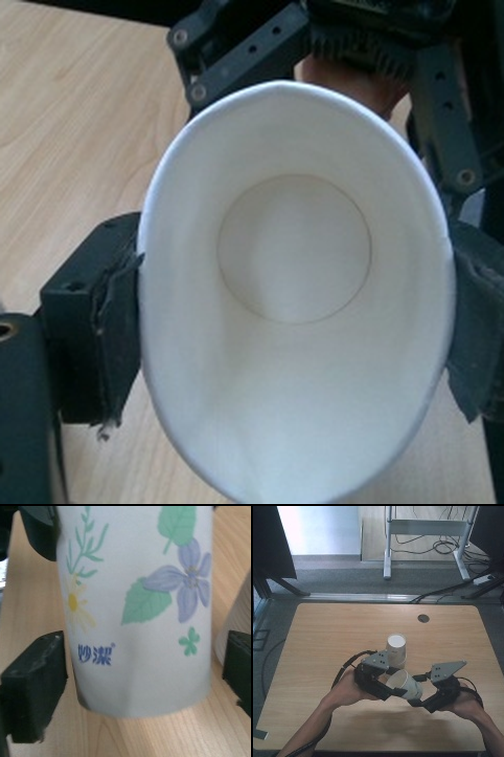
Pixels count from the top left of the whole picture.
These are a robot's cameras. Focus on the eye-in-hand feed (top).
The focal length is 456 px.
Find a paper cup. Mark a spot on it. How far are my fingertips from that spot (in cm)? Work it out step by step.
Where the fingertips would meet: at (295, 278), depth ≈ 11.2 cm
Paper cup: at (293, 284), depth ≈ 13.8 cm
Ahead = object depth - fingertip depth = 13.8 - 11.2 = 2.6 cm
Right of the fingertips ≈ 0.2 cm
Down from the fingertips ≈ 0.3 cm
Total distance = sqrt(ahead^2 + right^2 + down^2) = sqrt(2.6^2 + 0.2^2 + 0.3^2) = 2.6 cm
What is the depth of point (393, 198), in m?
0.102
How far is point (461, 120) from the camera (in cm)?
14.1
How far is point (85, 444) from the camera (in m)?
0.214
